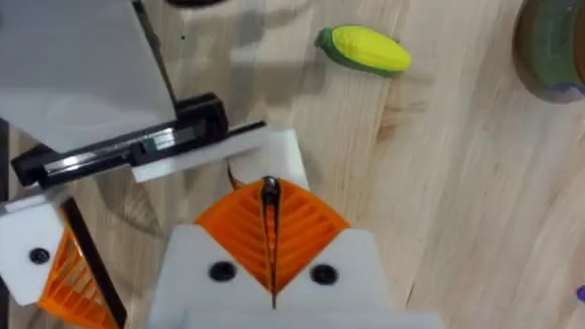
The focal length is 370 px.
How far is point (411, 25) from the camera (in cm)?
36.5
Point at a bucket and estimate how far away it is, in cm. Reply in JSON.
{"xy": [554, 46], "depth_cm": 32.9}
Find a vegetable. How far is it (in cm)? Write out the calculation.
Location: (366, 47)
Edge pixels: (317, 35), (410, 62)
Size in pixels = √((410 - 317)² + (62 - 35)²) = 97 px
True size ≈ 9.2 cm
Depth = focal length × true size / size in pixels = 370 × 9.2 / 97 = 35.1 cm
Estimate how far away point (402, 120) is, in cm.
39.0
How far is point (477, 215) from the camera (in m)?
0.430
